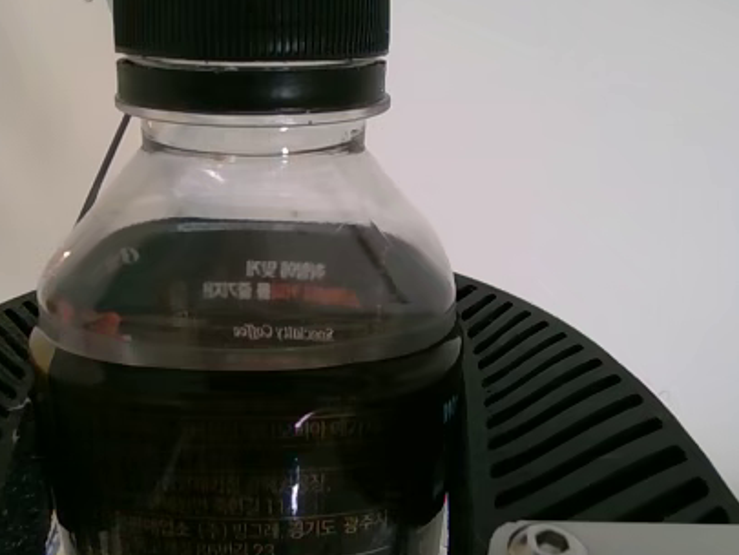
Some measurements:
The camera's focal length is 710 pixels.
[INFO] the surface at 694,367 distance from lens: 87.7cm.
[INFO] estimated 3D distance, the surface at 694,367 to the surface at 697,327: 8.9cm.
[INFO] the surface at 697,327 camera depth: 80.9cm.
[INFO] camera range to the surface at 710,400: 93.4cm.
[INFO] the surface at 548,136 camera distance: 62.1cm.
